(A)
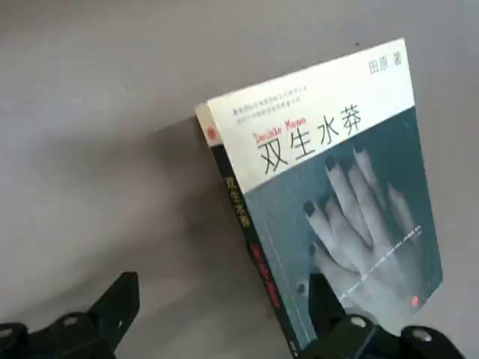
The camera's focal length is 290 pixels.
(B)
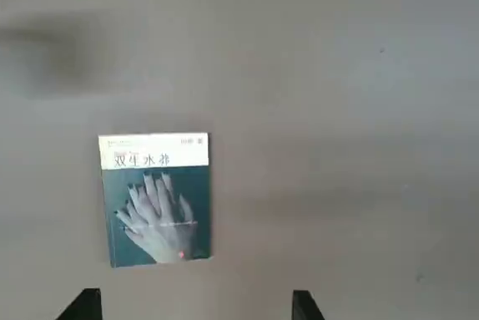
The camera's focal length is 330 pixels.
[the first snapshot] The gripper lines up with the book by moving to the right.
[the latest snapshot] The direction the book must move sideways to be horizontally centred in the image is right.
